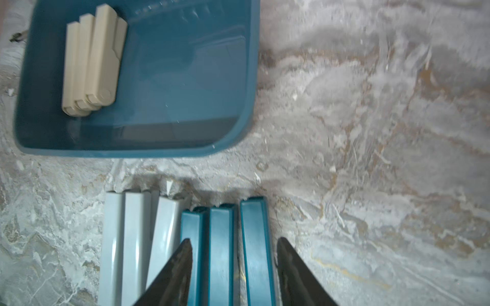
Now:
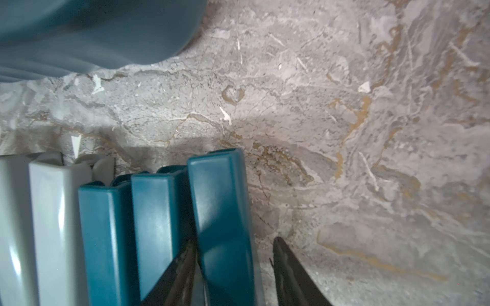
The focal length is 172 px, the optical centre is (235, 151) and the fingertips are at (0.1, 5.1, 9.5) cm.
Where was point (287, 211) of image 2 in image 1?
[292, 236]
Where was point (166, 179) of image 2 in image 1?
[228, 210]
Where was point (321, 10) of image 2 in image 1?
[308, 129]
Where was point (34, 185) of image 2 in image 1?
[159, 209]
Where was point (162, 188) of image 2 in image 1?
[226, 215]
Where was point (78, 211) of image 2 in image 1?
[180, 224]
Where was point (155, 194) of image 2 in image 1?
[223, 219]
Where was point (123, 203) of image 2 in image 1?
[203, 222]
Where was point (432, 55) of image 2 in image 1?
[366, 155]
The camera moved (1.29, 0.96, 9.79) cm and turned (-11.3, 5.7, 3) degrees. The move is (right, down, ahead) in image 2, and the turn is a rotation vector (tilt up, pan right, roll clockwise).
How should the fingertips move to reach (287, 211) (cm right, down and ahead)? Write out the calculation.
Match in image 1: (292, 236)
Lens distortion: small, but non-square pixels can throw off triangulation
Estimated depth ≈ 11.2 cm
Right of the camera ≈ 3.4 cm
Down from the camera ≈ 3.7 cm
Offset = (right, down, depth) - fingertips = (3.4, 3.7, 11.2) - (0.1, 5.1, 9.5) = (3.3, -1.4, 1.7) cm
Between the fingers? no
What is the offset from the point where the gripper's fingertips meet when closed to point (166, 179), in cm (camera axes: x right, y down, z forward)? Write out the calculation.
Match in image 1: (228, 210)
Lens distortion: small
With the camera's turn undone = (228, 210) rotated by (11.3, -5.7, -3) degrees = (214, 175)
Parallax in x = 214 - 166 = 48 px
Pixels from centre = 214 - 235 = -21 px
Depth = (focal length × move right - pixels from centre × move ahead) / parallax = (172 × 1.29 - (-21) × 9.79) / 48 = (221.88 - (-205.59)) / 48 = 427.47 / 48 = 8.9 cm
Right of the camera = (x - centre x) × depth / focal length = (166 - 235) × 8.9 / 172 = -3.6 cm
Down from the camera = (y - centre y) × depth / focal length = (179 - 151) × 8.9 / 172 = 1.4 cm
Offset = (right, down, depth) - fingertips = (-3.6, 1.4, 8.9) - (0.1, 5.1, 9.5) = (-3.7, -3.7, -0.6) cm
Between the fingers? no
